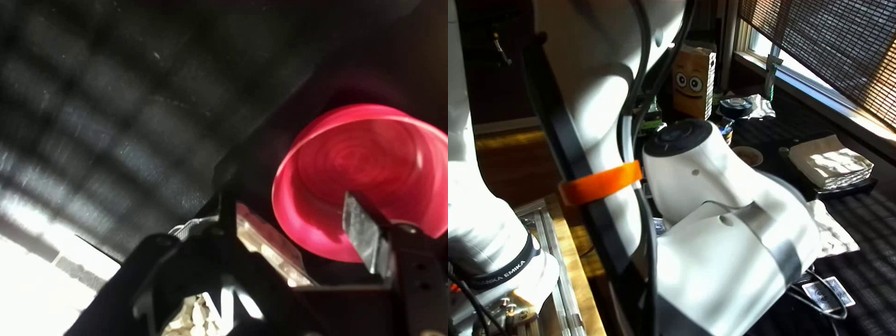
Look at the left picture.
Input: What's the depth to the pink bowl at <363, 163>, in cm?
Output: 24.9 cm
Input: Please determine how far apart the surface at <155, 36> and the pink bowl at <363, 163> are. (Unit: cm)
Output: 17.4 cm
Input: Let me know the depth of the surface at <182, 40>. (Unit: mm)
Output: 235 mm
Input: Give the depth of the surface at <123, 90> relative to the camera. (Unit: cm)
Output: 25.9 cm
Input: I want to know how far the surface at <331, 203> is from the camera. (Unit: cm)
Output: 26.4 cm
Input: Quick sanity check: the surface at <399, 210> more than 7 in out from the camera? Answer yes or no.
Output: Yes
